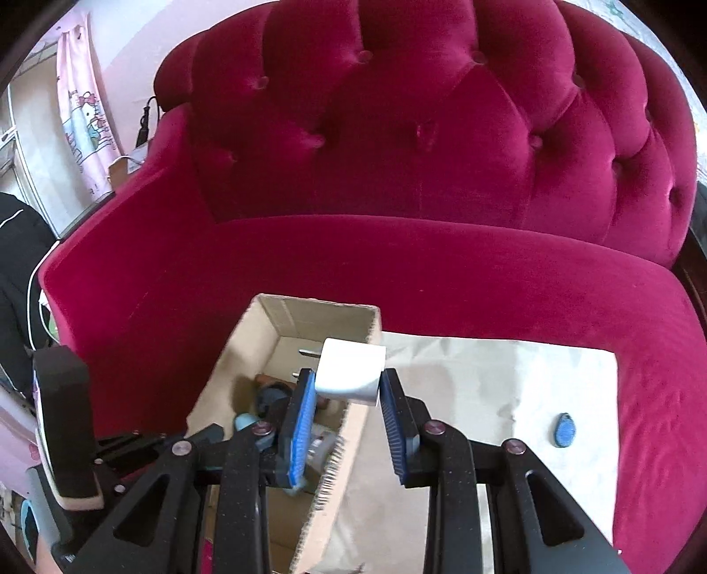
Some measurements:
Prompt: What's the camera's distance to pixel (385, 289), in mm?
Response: around 314 millimeters

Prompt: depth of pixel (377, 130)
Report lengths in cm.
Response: around 34.5 centimeters

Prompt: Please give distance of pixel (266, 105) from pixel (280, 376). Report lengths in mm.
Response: around 438 millimeters

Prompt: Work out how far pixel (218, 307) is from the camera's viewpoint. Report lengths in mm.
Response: around 338 millimeters

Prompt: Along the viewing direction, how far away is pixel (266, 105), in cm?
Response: around 36.2 centimeters

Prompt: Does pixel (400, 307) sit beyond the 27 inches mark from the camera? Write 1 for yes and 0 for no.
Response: 0

